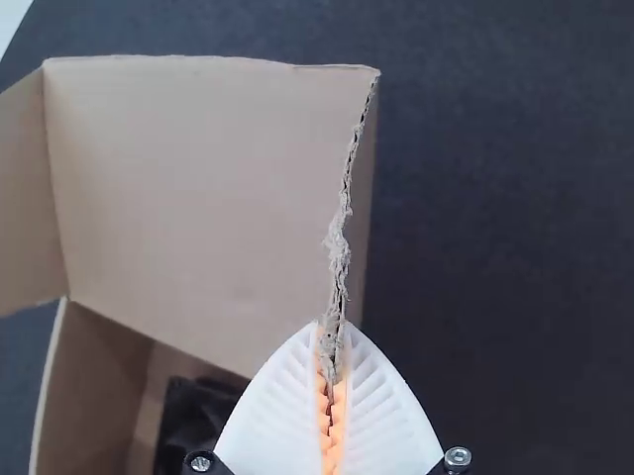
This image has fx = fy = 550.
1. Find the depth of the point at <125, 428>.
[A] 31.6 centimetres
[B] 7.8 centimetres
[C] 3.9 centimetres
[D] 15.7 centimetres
A
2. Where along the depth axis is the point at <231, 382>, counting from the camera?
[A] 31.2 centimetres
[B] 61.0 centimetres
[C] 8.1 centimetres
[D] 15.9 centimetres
A
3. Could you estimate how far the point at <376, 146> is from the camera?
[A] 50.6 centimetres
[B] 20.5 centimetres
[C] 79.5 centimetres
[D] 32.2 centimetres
D
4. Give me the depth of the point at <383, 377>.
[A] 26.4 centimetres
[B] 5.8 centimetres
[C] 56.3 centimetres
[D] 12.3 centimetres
D
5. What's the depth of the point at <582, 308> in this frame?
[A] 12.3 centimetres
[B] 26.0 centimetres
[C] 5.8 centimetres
B
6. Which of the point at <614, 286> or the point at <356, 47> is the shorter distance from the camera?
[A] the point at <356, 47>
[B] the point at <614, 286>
B
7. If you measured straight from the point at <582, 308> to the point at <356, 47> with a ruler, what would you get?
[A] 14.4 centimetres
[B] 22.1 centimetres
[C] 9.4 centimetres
B
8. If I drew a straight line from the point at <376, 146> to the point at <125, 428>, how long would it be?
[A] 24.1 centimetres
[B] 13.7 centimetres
A
